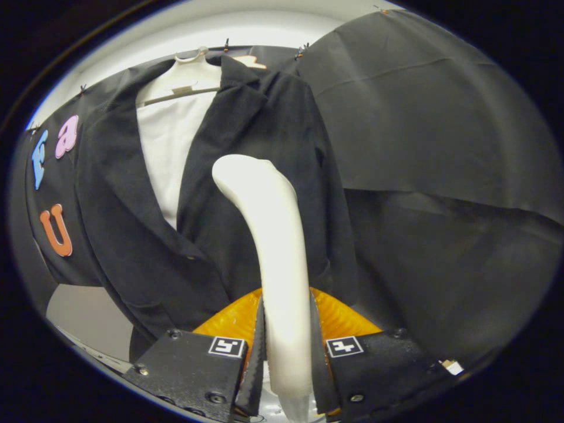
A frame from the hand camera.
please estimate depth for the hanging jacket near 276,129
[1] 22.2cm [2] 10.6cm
1
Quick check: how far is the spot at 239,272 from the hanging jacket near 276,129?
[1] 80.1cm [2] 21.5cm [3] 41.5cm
2
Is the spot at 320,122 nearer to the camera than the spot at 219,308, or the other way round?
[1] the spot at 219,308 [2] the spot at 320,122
1
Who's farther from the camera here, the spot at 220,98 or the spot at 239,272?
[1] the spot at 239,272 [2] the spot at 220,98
1
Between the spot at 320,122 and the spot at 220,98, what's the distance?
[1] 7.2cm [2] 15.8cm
2
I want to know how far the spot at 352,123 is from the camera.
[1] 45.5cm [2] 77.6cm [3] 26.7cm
1
